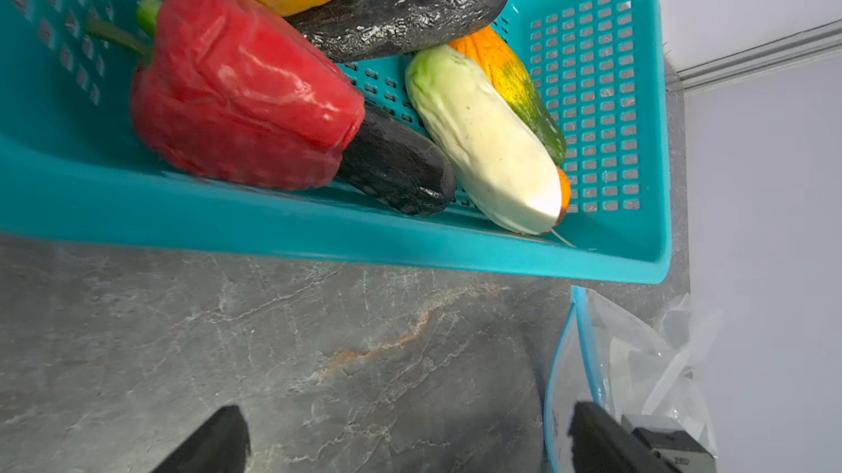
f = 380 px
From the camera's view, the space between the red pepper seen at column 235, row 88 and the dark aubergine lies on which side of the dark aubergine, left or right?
left
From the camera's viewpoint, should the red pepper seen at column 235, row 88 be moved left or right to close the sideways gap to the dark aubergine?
right
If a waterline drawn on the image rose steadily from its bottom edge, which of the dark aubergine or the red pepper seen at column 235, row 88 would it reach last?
the dark aubergine
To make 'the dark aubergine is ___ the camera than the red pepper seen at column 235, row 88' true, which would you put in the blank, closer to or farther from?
farther from
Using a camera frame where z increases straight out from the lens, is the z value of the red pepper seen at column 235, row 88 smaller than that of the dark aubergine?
yes
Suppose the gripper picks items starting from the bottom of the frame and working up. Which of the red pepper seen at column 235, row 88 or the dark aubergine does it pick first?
the red pepper
